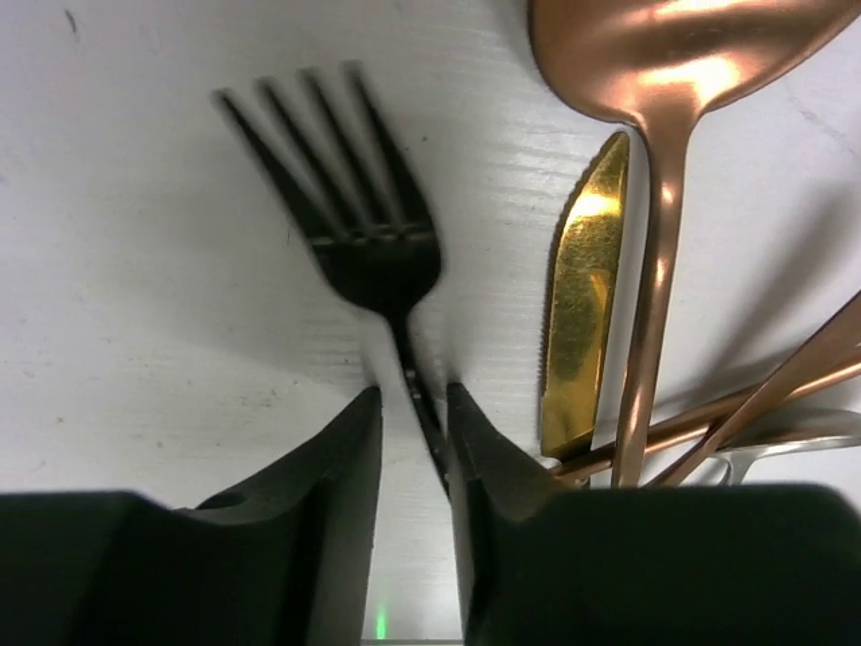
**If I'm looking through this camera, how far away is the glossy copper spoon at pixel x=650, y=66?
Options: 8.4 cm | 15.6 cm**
8.4 cm

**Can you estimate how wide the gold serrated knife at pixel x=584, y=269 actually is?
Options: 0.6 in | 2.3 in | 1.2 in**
0.6 in

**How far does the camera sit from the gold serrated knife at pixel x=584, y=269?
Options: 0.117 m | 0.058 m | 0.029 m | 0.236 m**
0.117 m

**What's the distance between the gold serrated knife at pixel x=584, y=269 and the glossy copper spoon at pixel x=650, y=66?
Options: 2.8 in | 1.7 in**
1.7 in

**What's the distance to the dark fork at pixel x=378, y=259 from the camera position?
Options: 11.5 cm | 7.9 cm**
11.5 cm

